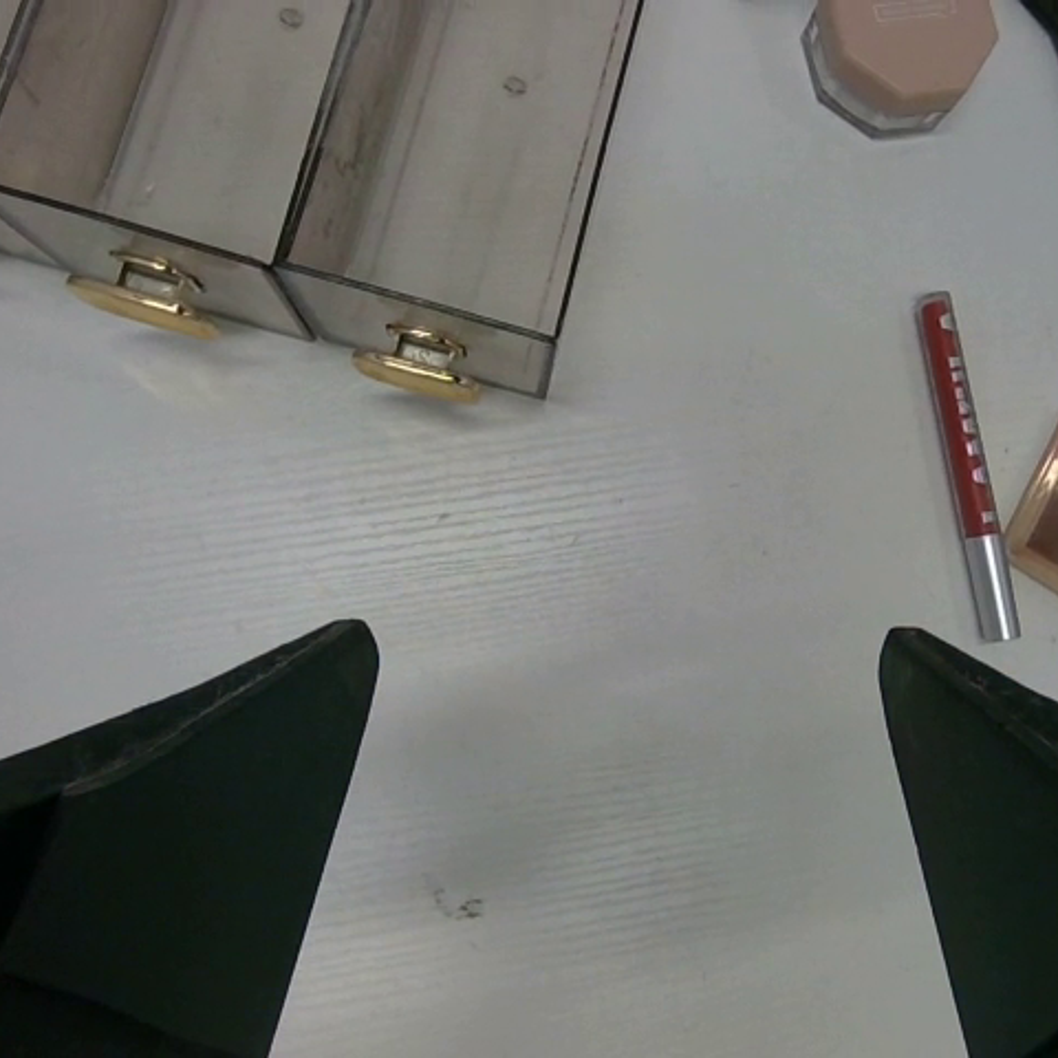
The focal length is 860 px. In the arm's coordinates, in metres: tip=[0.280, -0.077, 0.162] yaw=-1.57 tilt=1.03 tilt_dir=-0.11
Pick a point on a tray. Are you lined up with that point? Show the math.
Tray: at (437, 331)
Where the gripper would land if it went straight down: (562, 648)
Error right in the picture ≈ -0.042 m
Error up in the picture ≈ 0.091 m
Picture right, in the arm's axes = (cos(yaw), sin(yaw)) = (cos(-1.57), sin(-1.57)) = (0.001, -1.000)
Picture up, in the arm's axes = (-sin(yaw), cos(yaw)) = (1.000, 0.001)
Move = error right * picture right + error up * picture up = -0.042 * (0.001, -1.000) + 0.091 * (1.000, 0.001) = (0.091, 0.042) m
Target = tip + move = (0.280, -0.077) + (0.091, 0.042) = (0.371, -0.035) m
Length of the move = sqrt(0.091^2 + 0.042^2) = 0.100 m
Lined up (within 0.02 m)? 0.100 >= 0.02, so no
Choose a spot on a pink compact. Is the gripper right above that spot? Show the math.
Pink compact: at (900, 58)
Where the gripper would land if it went straight down: (562, 648)
Error right in the picture ≈ 0.114 m
Error up in the picture ≈ 0.211 m
Picture right, in the arm's axes = (cos(yaw), sin(yaw)) = (cos(-1.57), sin(-1.57)) = (0.001, -1.000)
Picture up, in the arm's axes = (-sin(yaw), cos(yaw)) = (1.000, 0.001)
Move = error right * picture right + error up * picture up = 0.114 * (0.001, -1.000) + 0.211 * (1.000, 0.001) = (0.211, -0.114) m
Target = tip + move = (0.280, -0.077) + (0.211, -0.114) = (0.491, -0.191) m
Length of the move = sqrt(0.211^2 + (-0.114)^2) = 0.240 m
Lined up (within 0.02 m)? 0.240 >= 0.02, so no
